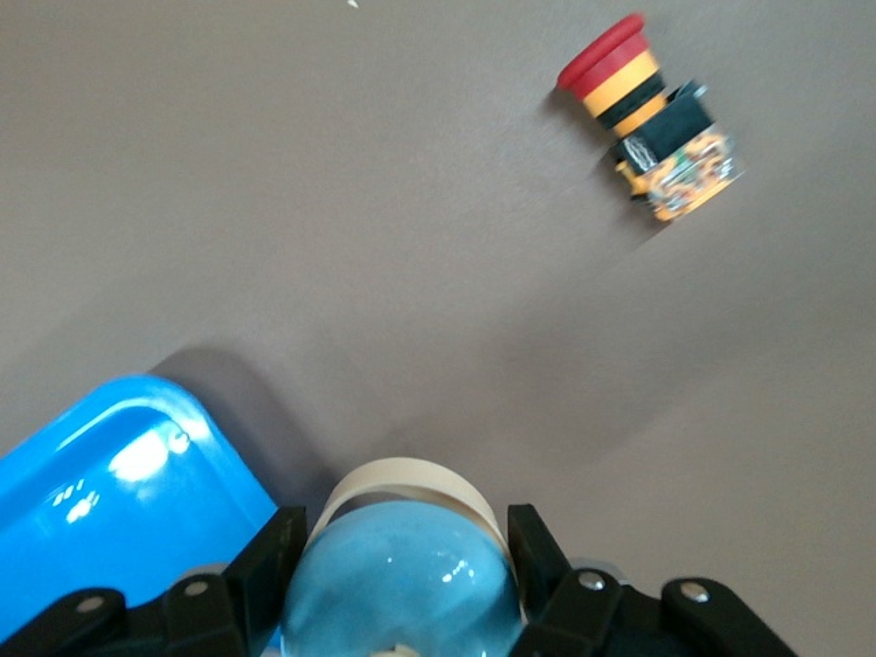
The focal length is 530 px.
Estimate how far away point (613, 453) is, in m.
0.253
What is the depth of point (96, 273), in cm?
25.6
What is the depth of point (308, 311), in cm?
25.2
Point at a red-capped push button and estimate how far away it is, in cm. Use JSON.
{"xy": [643, 117], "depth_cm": 20.7}
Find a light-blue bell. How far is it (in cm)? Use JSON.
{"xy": [403, 582], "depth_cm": 11.4}
